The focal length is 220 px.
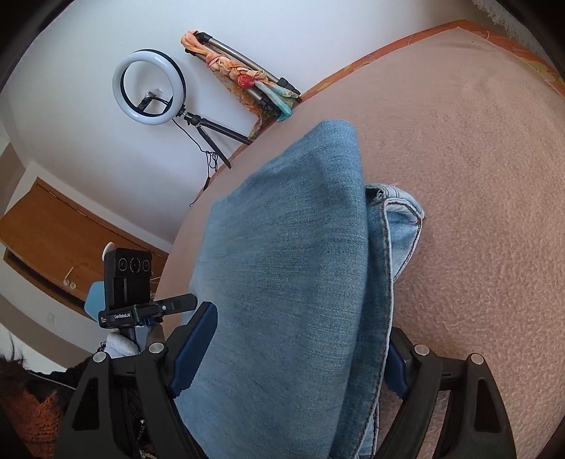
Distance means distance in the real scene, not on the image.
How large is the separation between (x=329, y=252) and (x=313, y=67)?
1.583 ft

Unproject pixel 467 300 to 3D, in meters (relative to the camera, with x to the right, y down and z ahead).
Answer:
(0.085, 0.026, 0.073)

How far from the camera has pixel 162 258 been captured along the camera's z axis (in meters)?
1.789

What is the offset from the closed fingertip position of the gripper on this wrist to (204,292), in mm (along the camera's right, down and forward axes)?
(-77, 7, 63)

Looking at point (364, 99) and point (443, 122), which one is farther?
point (364, 99)

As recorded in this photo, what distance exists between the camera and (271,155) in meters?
0.352

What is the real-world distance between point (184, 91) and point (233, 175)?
10.30 inches

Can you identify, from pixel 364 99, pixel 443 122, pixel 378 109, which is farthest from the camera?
pixel 364 99

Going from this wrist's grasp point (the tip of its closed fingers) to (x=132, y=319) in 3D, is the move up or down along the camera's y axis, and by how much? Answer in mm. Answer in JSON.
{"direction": "down", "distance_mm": 44}

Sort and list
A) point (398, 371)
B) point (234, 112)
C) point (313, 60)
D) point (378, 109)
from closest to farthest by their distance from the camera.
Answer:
point (398, 371)
point (378, 109)
point (313, 60)
point (234, 112)

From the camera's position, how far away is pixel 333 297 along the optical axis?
0.081 m

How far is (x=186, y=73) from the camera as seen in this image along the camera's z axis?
0.400 meters

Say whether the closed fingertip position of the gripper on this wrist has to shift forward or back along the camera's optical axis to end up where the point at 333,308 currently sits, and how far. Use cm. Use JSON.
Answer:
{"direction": "back", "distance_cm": 4.9}

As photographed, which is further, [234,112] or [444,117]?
[234,112]

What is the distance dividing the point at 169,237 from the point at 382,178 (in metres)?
1.825

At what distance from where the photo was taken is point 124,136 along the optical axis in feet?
2.070

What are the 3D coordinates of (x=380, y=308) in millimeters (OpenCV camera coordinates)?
(38, 25, 79)

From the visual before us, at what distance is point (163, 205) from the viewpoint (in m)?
1.132

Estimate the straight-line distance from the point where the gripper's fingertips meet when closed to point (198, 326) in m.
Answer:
0.058

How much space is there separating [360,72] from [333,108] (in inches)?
4.13

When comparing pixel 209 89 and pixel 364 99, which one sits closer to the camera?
pixel 364 99

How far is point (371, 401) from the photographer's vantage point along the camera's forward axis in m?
0.068

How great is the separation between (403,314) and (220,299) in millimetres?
127

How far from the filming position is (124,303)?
0.228m

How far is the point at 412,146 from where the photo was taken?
0.136m

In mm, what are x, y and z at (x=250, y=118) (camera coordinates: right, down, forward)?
(-98, -357, 535)

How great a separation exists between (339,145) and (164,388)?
4.71 inches
